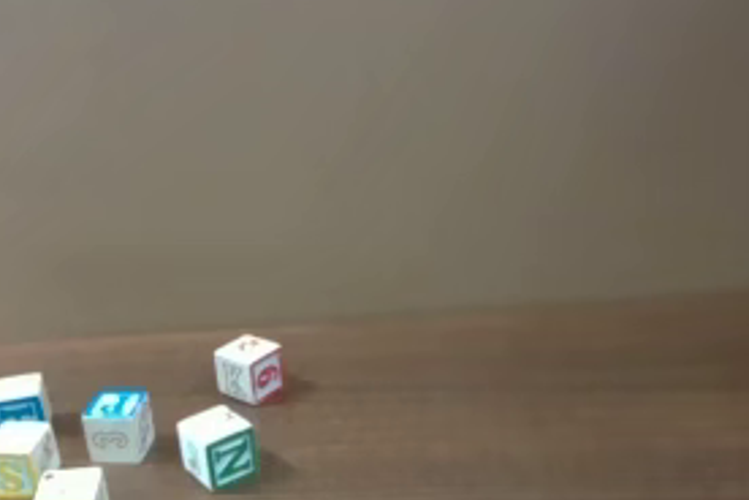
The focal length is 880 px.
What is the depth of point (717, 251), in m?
0.60
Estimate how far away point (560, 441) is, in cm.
46.3
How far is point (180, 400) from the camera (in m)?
0.55
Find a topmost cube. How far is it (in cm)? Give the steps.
Pixel: (251, 360)
Edges: (215, 369), (283, 369)
Apparent size = 283 − 215 = 68 px
Real size ≈ 4.1 cm
Depth = focal length × real size / apparent size = 880 × 4.1 / 68 = 53.1 cm
